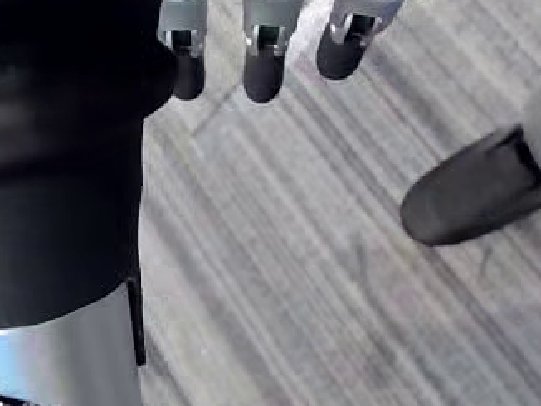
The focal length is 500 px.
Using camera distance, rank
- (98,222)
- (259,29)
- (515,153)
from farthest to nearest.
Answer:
1. (515,153)
2. (259,29)
3. (98,222)

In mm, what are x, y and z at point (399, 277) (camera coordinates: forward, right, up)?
(484, 114, -68)

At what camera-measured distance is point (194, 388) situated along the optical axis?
0.577m

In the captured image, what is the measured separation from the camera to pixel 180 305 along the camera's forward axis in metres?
0.582

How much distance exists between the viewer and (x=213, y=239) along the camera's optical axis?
561 mm

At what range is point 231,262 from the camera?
551 millimetres

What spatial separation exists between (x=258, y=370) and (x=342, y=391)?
0.293ft

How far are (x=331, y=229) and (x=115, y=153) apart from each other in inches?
17.98

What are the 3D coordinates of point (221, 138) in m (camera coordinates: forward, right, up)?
(0.553, -0.054, 0.072)

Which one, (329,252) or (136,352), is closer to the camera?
(136,352)

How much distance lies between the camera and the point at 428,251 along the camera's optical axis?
0.475 m

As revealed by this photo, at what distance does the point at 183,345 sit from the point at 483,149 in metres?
0.370

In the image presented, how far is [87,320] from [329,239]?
0.452 m

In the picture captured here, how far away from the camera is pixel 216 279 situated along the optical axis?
560mm

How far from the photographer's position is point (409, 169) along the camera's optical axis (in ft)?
1.579

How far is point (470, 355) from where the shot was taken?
0.462m

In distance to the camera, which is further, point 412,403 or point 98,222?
point 412,403

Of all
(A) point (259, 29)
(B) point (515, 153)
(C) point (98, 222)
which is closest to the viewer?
(C) point (98, 222)

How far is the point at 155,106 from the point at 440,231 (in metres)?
0.434

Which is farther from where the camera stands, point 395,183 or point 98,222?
point 395,183

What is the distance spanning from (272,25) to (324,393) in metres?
0.434

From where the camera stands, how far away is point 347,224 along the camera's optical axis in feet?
1.647

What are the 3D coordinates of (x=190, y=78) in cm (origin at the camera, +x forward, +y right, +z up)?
(16.1, -2.6, 4.0)
